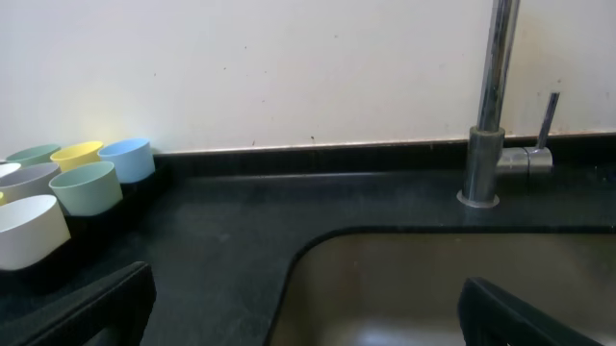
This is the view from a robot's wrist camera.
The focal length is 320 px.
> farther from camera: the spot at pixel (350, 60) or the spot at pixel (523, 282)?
It's the spot at pixel (350, 60).
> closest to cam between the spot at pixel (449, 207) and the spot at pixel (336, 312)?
It's the spot at pixel (336, 312).
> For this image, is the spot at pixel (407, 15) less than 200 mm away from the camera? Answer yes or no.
No
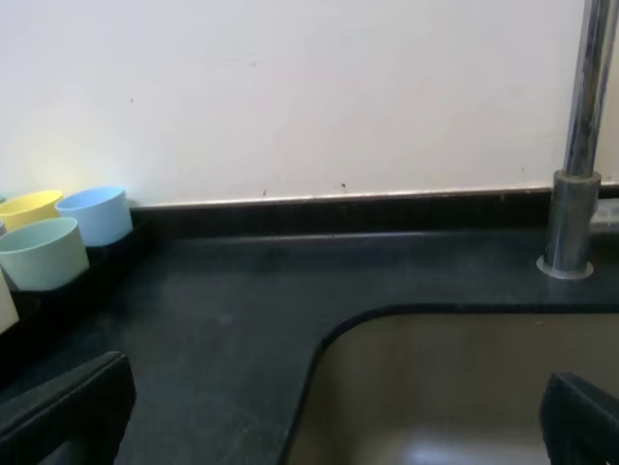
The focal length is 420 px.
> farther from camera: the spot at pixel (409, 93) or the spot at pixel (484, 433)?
It's the spot at pixel (409, 93).
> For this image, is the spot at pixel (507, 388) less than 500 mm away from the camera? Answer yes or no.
Yes
